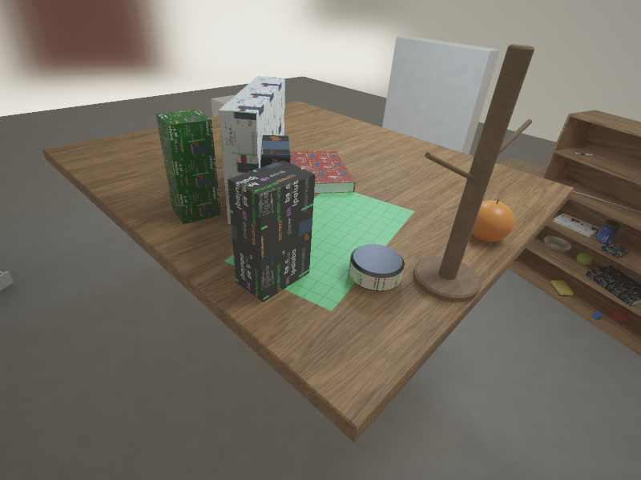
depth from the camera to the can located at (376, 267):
56.5 cm
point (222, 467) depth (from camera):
118.1 cm
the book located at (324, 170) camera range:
87.8 cm
